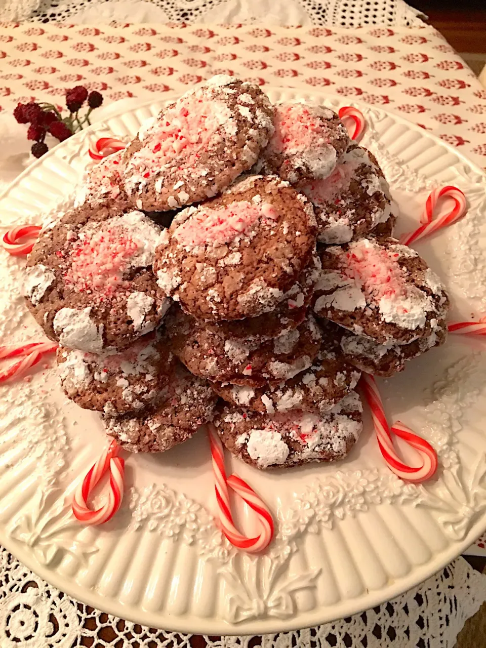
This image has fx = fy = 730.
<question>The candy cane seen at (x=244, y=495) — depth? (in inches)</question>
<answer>Estimated at 12.7 in.</answer>
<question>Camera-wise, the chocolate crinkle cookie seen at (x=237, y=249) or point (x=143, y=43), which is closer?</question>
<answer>I'd say the chocolate crinkle cookie seen at (x=237, y=249).</answer>
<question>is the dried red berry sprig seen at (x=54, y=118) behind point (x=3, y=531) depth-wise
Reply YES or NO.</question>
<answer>YES</answer>
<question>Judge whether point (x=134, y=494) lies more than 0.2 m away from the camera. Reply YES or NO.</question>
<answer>YES</answer>
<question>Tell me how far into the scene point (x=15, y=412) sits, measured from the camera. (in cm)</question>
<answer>Roughly 35.4 cm from the viewpoint.</answer>
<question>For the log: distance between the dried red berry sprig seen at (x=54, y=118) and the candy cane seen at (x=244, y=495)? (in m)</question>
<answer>Around 0.300 m.</answer>
